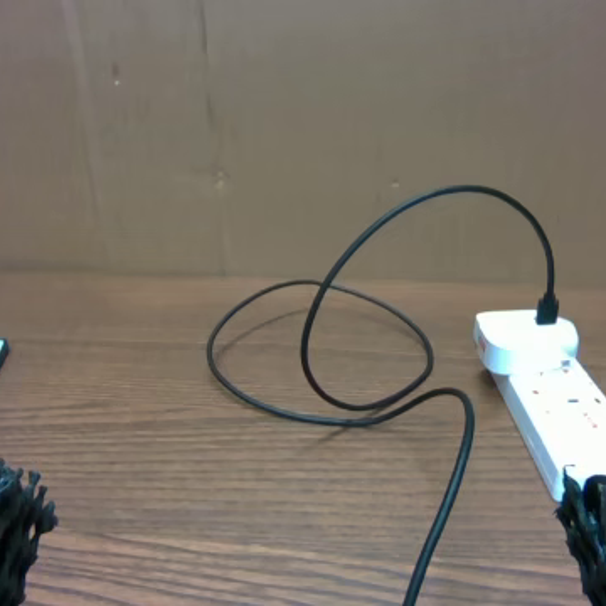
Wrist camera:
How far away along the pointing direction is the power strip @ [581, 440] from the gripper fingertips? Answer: 20.0 cm
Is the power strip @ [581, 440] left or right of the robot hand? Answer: Right
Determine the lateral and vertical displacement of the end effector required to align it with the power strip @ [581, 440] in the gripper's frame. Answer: Right by 16.5 cm / down by 14.8 cm
